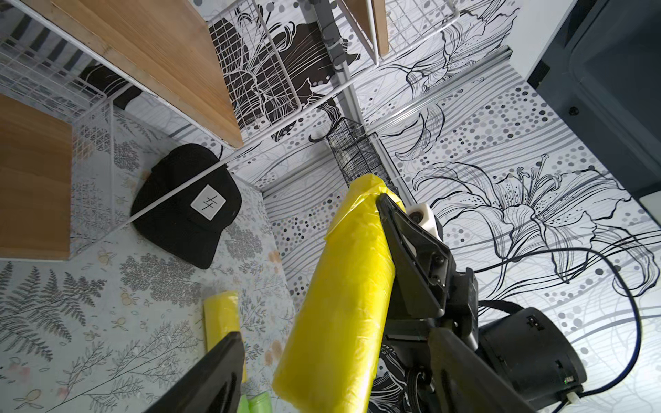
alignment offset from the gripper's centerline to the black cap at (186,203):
left: 26.8 centimeters and down: 9.5 centimeters
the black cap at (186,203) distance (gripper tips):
42.5 centimeters
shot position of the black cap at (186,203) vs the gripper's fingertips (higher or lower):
higher
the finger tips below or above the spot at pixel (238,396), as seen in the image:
above
